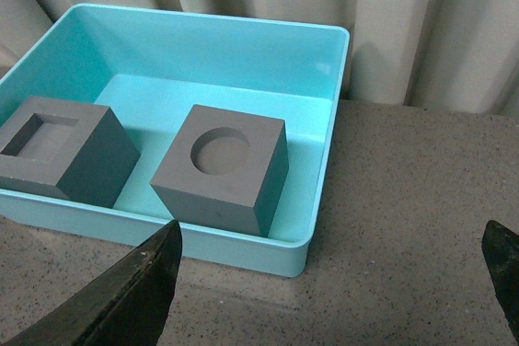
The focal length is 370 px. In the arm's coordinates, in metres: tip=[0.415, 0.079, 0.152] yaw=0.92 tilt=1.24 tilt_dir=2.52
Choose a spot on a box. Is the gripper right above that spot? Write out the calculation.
Box: pixel (148, 64)
Spot straight below the gripper: below the picture
Offset right in the picture: about -0.210 m
Offset up in the picture: about 0.337 m
Picture right, in the arm's axes = (cos(yaw), sin(yaw)) = (cos(0.92), sin(0.92)) = (0.606, 0.796)
Picture up, in the arm's axes = (-sin(yaw), cos(yaw)) = (-0.796, 0.606)
Move = offset right * picture right + offset up * picture up = -0.210 * (0.606, 0.796) + 0.337 * (-0.796, 0.606) = (-0.396, 0.037) m
Target = tip + move = (0.415, 0.079) + (-0.396, 0.037) = (0.019, 0.116) m
Length of the move = sqrt((-0.396)^2 + 0.037^2) = 0.398 m
Lined up (within 0.02 m)? 0.398 >= 0.02, so no
